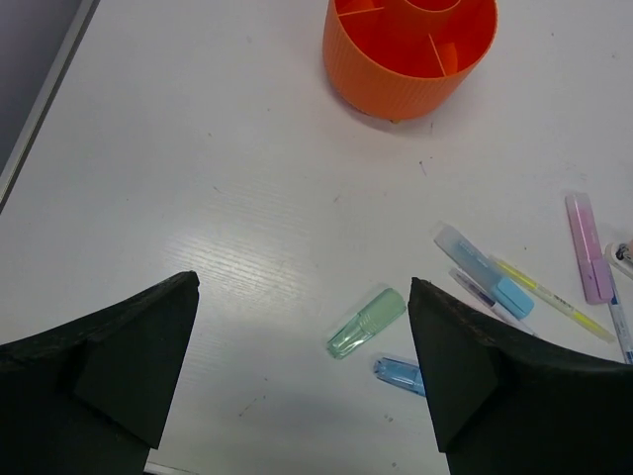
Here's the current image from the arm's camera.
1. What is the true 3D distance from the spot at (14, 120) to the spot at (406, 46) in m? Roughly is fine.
It comes to 0.38 metres.
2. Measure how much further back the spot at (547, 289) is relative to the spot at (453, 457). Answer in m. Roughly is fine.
By about 0.30 metres.
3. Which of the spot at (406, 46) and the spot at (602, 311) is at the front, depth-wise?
The spot at (406, 46) is closest.
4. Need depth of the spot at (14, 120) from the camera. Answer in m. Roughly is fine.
Estimated at 0.38 metres.
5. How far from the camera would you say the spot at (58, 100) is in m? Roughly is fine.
The spot at (58, 100) sits about 0.37 metres away.
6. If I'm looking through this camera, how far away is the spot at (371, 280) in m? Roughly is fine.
The depth is 0.38 metres.
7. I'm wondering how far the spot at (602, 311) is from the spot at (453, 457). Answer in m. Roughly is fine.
Estimated: 0.40 metres.
